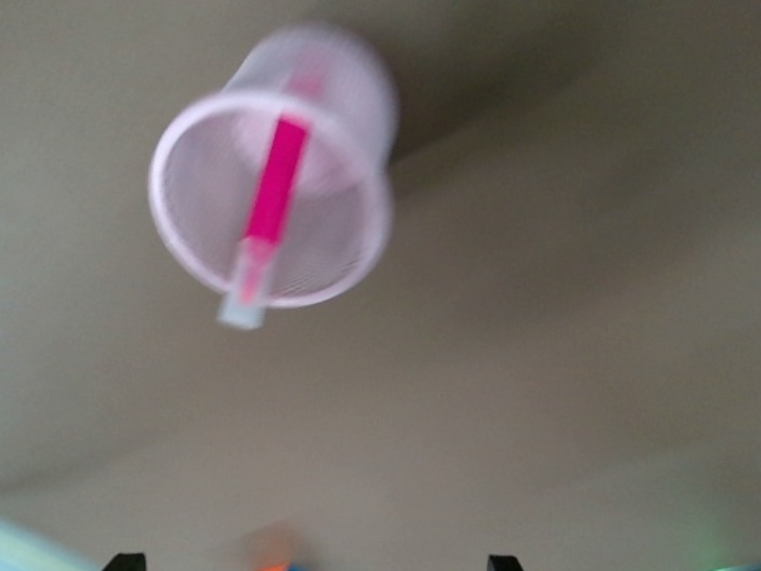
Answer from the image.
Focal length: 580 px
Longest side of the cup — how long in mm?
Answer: 122 millimeters
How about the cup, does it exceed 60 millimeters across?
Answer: yes
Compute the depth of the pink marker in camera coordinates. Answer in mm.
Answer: 247 millimeters
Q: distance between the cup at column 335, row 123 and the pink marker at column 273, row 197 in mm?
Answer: 56 millimeters
